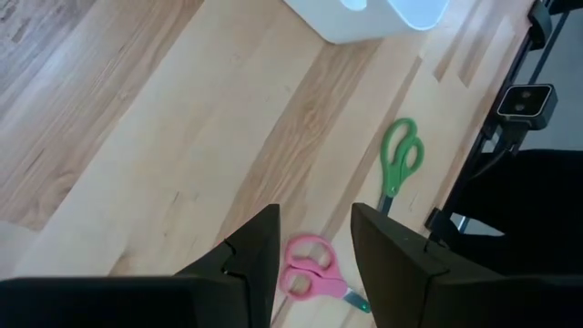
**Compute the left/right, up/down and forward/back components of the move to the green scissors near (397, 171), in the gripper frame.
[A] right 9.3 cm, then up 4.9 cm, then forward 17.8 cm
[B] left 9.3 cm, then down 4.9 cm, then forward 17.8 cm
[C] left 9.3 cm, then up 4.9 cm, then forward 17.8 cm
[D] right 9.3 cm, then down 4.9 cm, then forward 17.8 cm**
[D]

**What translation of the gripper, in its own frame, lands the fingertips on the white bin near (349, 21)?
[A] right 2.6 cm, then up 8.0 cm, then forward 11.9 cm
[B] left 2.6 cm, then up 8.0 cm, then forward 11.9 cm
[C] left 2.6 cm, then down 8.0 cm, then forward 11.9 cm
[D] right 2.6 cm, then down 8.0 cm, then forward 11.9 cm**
[A]

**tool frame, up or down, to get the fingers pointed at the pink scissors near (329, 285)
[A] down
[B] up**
[A]

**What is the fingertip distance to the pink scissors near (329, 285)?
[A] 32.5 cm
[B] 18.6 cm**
[B]

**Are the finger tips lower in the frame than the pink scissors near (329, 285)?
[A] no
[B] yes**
[A]

